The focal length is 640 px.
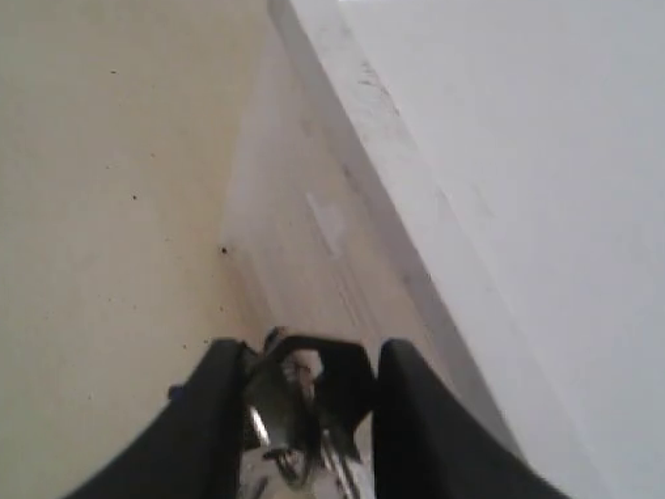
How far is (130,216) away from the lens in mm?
436

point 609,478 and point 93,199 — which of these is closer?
point 609,478

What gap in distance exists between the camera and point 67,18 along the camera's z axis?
0.504 metres

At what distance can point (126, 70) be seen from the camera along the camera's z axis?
0.493 m

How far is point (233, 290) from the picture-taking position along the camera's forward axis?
1.419 feet

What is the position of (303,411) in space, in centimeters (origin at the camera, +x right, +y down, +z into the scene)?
(-0.5, 3.0, 12.1)

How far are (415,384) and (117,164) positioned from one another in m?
0.397

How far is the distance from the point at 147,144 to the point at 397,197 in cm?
30.3

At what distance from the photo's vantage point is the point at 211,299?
0.425 metres

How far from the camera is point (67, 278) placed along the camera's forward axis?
1.339 ft

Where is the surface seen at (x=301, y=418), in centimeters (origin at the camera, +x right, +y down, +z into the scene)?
(-0.6, 3.1, 12.1)

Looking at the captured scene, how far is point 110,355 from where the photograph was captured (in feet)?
1.289

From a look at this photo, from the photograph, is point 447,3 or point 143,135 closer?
point 447,3

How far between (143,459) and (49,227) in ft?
1.249

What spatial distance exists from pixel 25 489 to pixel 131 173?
8.21 inches

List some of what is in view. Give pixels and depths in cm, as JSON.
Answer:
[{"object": "keys", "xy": [286, 432], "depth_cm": 11.9}]

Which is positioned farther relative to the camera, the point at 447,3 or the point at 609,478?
the point at 447,3

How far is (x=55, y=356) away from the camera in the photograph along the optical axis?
0.384 metres
